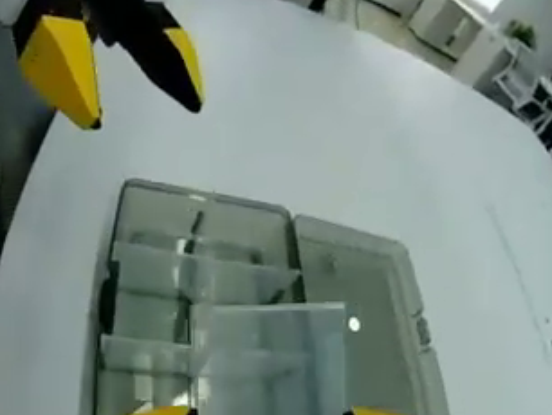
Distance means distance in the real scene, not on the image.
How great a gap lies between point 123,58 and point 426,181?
1.331ft

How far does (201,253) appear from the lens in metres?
0.274

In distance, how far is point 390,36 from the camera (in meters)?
3.591

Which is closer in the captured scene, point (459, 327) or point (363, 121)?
point (459, 327)

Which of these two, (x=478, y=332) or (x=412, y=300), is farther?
(x=478, y=332)

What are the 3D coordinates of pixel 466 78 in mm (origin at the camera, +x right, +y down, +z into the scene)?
(1900, -1332, 3351)

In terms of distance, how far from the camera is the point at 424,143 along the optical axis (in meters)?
0.551

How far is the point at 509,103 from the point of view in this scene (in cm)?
301.5

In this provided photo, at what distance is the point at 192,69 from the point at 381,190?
11.15 inches

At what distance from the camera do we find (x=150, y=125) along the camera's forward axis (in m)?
0.340

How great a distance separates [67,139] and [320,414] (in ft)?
0.945

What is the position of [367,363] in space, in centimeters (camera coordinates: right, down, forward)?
(6.2, 10.5, 23.8)

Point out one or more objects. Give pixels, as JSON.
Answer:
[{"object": "clear plastic box", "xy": [217, 322]}, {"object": "short clear divider", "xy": [275, 368]}]

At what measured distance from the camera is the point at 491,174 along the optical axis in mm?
609

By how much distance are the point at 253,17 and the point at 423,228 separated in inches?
18.05

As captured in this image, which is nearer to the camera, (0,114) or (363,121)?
(0,114)

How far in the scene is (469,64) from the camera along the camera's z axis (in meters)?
3.330

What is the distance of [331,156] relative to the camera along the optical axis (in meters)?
0.419
